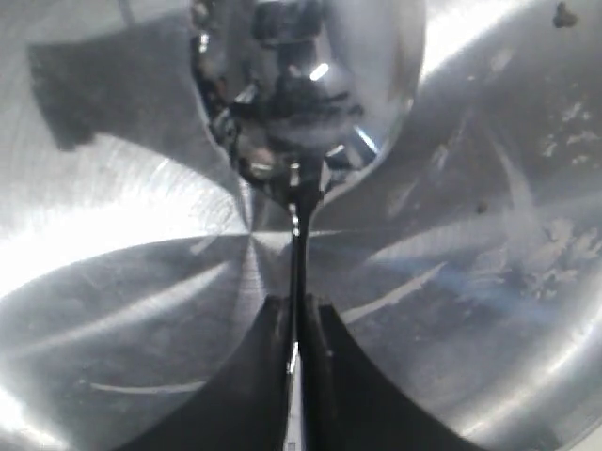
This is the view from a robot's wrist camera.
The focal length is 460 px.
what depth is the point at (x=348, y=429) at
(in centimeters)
6.3cm
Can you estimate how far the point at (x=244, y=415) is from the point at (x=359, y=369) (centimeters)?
2.4cm
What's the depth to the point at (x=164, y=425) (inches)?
2.5in
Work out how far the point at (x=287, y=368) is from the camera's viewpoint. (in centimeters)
9.2cm
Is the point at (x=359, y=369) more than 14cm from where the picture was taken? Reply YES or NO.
NO
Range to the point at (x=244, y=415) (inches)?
2.6in
